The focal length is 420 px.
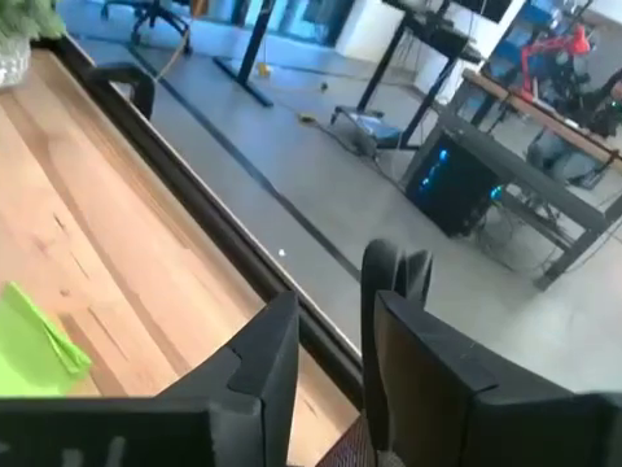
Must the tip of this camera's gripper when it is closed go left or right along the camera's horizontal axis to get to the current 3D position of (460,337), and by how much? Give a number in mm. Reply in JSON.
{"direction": "right", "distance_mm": 19}

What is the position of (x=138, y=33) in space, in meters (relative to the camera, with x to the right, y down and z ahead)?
(-1.239, -1.432, 2.955)

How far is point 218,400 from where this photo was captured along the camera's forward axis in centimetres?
5.6

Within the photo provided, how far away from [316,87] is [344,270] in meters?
2.385

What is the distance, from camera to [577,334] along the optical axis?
234.7 cm

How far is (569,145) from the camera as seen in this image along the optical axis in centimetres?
263.5

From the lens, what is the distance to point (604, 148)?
7.589ft

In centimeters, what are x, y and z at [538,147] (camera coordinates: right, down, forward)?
(146.6, -55.6, 272.7)

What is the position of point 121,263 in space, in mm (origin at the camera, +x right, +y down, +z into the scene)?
(-140, 22, 306)

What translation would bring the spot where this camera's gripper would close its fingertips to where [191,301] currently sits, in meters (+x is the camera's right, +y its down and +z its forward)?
(-0.097, 0.032, 0.198)

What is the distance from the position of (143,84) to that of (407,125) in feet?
10.071

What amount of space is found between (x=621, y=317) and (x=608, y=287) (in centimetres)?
33.8

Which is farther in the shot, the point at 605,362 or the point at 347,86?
the point at 347,86

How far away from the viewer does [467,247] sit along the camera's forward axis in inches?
101.46

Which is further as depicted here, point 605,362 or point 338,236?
point 605,362

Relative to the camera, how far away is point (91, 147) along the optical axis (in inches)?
15.65

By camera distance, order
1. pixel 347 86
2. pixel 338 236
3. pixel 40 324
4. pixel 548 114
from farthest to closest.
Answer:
pixel 347 86 → pixel 548 114 → pixel 338 236 → pixel 40 324

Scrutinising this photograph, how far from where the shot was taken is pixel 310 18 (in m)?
4.109

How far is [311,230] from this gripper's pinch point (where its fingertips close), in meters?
1.903

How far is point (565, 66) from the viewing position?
107.72 inches

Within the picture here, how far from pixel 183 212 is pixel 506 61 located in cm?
305.2

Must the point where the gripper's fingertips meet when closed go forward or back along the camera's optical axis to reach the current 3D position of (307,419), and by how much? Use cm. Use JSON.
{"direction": "forward", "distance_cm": 16.6}

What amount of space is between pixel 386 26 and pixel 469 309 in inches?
140.48

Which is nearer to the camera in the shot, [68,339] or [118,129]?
[68,339]

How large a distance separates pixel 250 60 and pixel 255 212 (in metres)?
1.730

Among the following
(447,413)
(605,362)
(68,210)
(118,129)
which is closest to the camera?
(447,413)

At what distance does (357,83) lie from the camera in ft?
13.766
